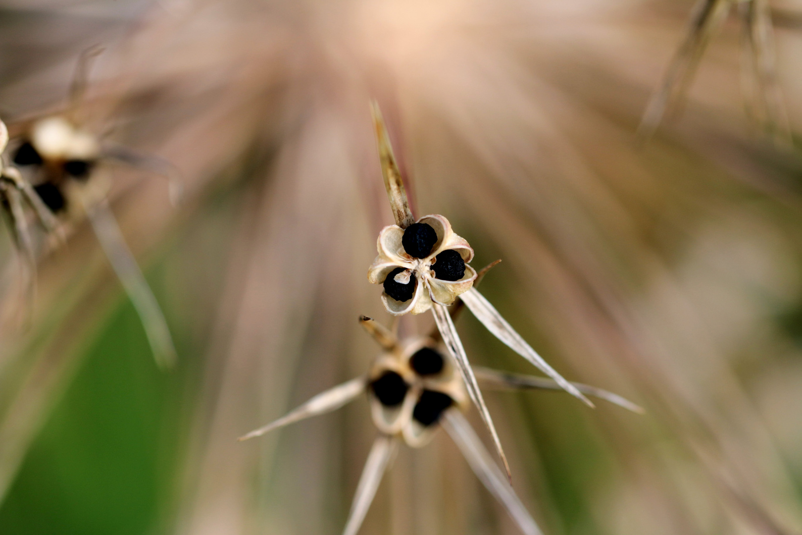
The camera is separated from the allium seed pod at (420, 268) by six centimetres.
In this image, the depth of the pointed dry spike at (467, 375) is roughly six centimetres.
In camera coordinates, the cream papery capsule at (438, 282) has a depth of six centimetres.
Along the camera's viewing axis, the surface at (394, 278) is six centimetres out.
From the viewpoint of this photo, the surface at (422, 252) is six centimetres away.
